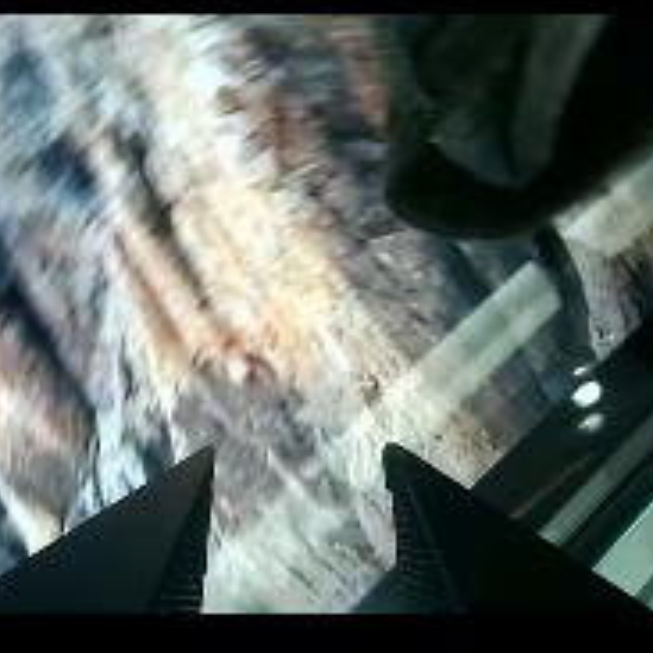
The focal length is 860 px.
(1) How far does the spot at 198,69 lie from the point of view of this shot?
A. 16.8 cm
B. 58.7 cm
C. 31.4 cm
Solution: C.
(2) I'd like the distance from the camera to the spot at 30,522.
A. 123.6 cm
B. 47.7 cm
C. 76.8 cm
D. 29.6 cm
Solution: D.
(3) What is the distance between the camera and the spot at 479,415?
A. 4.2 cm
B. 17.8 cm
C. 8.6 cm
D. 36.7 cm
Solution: D.
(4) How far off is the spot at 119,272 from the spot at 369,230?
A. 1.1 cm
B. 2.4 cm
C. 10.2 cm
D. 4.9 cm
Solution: C.
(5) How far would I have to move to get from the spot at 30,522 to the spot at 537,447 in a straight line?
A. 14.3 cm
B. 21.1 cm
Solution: B.
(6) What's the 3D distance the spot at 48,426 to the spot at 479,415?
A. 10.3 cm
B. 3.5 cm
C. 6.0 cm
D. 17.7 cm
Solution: D.
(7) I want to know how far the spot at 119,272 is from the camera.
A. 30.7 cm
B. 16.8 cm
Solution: A.
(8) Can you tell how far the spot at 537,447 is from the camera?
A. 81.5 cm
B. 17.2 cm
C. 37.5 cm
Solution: C.
